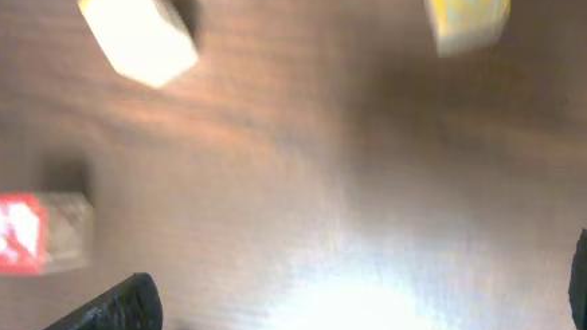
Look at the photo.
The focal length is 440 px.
by how far is the yellow cube @ (136, 23) above or below the gripper axis in the wrist cam image
No need to be exact. Use a full sentence.

From the hand camera's perspective, the yellow cube @ (136, 23) is offset from the gripper centerline by 41mm up.

The yellow cube @ (136, 23) on the left side of the tool? Return a boolean.

true

What is the forward (approach-axis) distance from the jaw tips to the yellow cube @ (136, 23)? No need to be exact. Use a full sentence.

For the fingertips to be even with the yellow cube @ (136, 23), the arm must advance 124mm.

